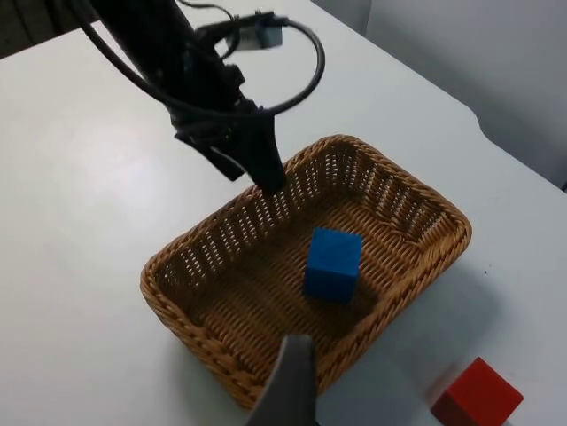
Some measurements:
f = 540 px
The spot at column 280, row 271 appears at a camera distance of five hundred seventy-one millimetres.
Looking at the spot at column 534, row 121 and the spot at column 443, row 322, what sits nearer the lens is the spot at column 443, row 322.
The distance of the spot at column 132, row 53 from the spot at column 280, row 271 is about two hundred seventy-one millimetres.
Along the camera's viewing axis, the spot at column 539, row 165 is seven hundred forty-four millimetres out.
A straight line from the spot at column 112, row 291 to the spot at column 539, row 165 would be five hundred seventy-seven millimetres long.
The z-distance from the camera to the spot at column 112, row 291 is five hundred fifty-seven millimetres.
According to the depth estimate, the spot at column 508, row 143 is seven hundred sixty-six millimetres from the camera.
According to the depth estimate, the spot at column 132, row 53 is three hundred eighty-seven millimetres from the camera.
